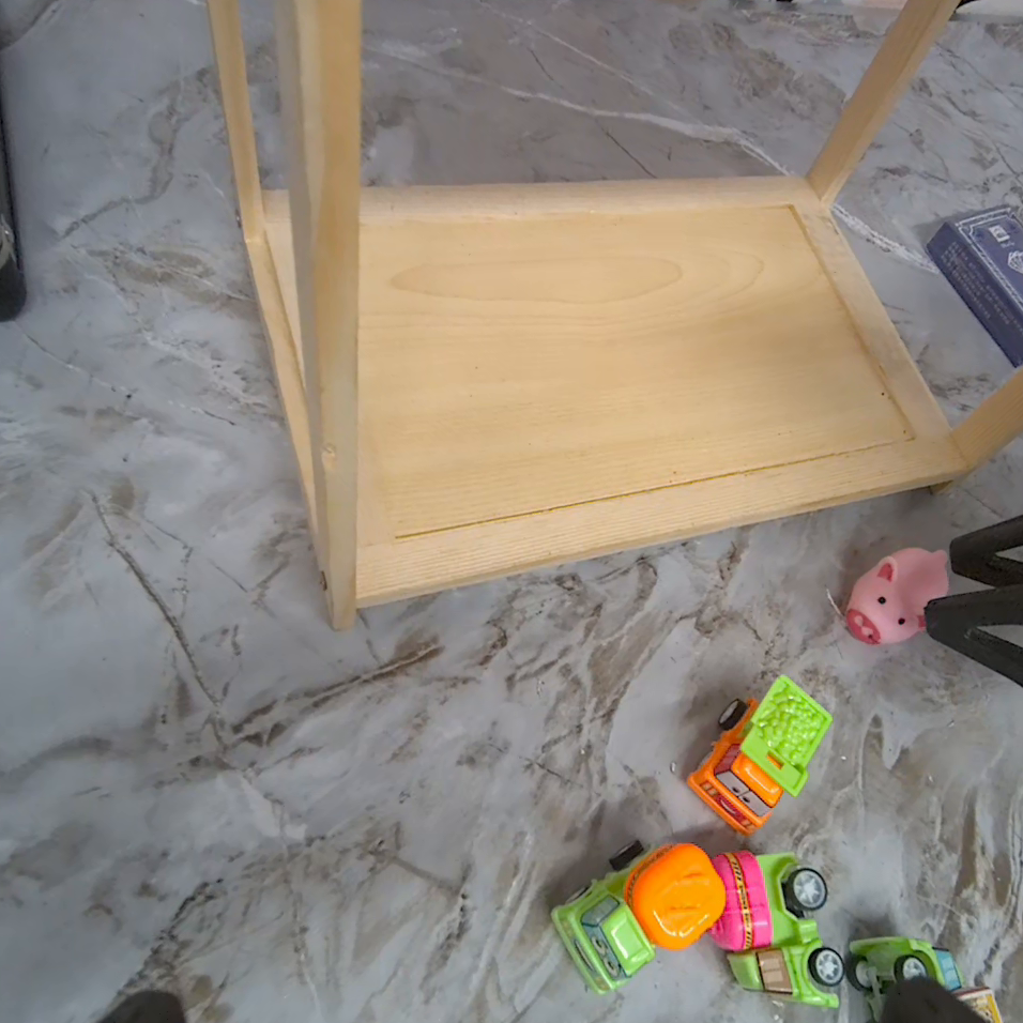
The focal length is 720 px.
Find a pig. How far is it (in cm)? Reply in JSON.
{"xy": [912, 578], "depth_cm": 30.5}
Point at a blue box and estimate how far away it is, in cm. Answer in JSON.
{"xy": [1019, 293], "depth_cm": 40.7}
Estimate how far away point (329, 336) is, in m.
0.139
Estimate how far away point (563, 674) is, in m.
0.282
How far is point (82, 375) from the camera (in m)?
0.282
